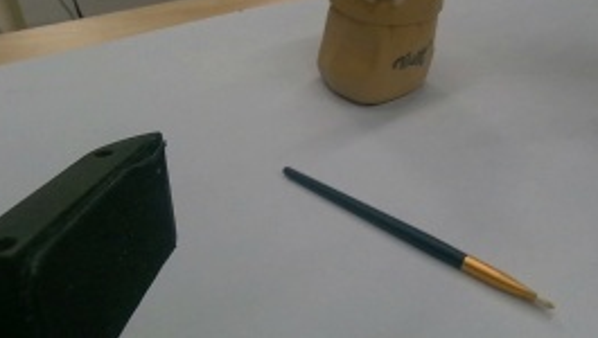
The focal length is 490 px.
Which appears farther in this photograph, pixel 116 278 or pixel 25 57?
pixel 25 57

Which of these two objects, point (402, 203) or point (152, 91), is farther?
point (152, 91)

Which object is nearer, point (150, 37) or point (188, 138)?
point (188, 138)

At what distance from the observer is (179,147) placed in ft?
0.979

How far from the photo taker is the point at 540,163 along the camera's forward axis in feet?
0.955

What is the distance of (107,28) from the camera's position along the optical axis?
1.508ft

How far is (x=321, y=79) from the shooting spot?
363 mm

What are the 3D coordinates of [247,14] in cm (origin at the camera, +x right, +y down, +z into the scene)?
(-4.6, -14.2, 45.1)

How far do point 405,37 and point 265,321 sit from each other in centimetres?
19.6

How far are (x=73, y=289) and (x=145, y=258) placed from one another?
0.018 metres

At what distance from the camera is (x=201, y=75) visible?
36.4cm

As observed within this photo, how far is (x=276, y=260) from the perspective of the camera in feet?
0.769

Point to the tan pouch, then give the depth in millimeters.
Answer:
(377,41), 307 millimeters

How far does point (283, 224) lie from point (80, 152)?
127mm

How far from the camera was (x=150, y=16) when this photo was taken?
0.483 metres

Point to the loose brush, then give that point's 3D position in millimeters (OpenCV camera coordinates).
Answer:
(409, 237), at (55, 34, 240)

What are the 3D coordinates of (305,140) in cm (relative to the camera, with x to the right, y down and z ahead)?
(0.5, -1.8, 30.6)

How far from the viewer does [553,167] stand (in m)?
0.289

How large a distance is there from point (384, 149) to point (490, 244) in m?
0.089
